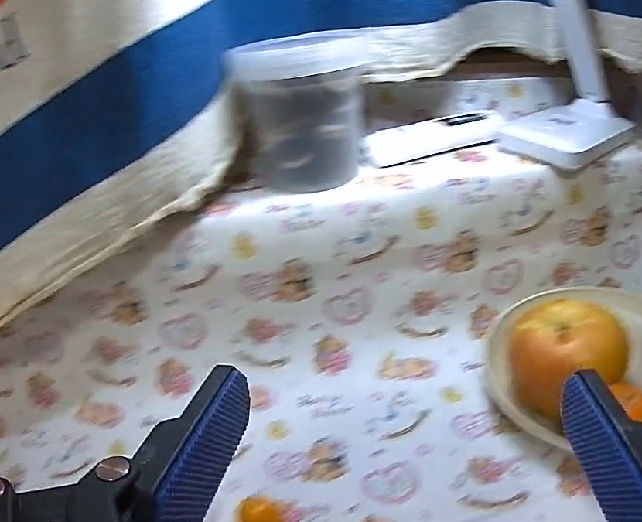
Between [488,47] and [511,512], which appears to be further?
[488,47]

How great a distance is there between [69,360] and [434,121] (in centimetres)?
37.7

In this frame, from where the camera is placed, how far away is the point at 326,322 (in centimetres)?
37.4

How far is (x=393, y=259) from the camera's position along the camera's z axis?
0.356m

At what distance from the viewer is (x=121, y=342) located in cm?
35.9

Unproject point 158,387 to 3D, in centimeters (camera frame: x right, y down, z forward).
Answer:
(-13.8, 10.5, 37.2)

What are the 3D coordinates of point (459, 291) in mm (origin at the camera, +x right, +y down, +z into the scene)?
(113, 25, 377)

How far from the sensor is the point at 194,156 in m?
0.296

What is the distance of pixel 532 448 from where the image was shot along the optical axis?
0.916 ft

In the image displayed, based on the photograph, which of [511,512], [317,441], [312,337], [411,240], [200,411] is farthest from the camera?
[312,337]

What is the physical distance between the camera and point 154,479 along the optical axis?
3.01 inches

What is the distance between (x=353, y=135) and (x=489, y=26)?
0.193 meters

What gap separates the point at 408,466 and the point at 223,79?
11.33 inches

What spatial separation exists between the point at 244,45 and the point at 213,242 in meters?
0.145

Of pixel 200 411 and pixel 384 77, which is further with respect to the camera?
pixel 384 77

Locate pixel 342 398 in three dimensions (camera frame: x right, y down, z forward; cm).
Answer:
(1.4, 10.6, 35.6)

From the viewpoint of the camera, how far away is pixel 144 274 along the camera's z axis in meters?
0.336

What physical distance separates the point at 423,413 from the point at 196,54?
290 millimetres

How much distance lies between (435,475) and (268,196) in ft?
0.737

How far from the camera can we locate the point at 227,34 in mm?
305

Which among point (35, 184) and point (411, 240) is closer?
point (35, 184)

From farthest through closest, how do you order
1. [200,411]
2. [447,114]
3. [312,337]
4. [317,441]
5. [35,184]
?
[447,114] → [312,337] → [317,441] → [35,184] → [200,411]

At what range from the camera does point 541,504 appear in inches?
9.43
